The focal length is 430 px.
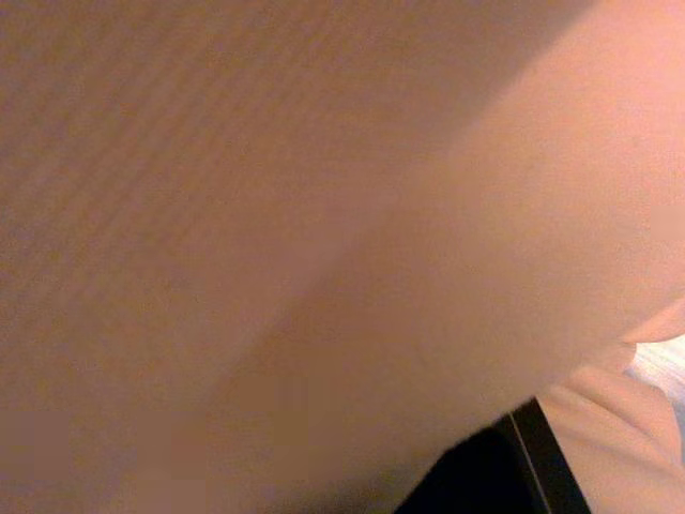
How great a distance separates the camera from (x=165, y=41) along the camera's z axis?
114 millimetres

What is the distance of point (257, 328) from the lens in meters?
0.125

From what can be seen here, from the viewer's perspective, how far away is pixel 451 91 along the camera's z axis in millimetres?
126

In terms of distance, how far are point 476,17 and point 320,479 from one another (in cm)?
14.2

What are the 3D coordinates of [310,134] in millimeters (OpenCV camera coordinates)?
(-9, -33, 122)

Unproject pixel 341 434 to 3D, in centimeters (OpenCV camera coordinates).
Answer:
(0.0, 4.5, 10.8)

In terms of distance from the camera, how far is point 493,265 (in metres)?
0.129

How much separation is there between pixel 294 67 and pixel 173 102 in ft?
0.113

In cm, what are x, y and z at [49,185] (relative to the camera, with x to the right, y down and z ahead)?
(-8.1, -1.8, 11.9)

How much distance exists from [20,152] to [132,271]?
0.140 feet

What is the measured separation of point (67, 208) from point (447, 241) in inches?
4.18

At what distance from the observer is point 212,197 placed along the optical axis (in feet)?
0.401

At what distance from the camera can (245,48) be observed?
4.81 inches

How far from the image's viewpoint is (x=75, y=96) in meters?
0.115

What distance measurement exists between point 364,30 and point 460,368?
0.294ft

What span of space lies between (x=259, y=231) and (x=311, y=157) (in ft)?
0.084

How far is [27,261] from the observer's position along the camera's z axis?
0.396 feet

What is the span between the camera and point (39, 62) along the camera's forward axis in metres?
0.111
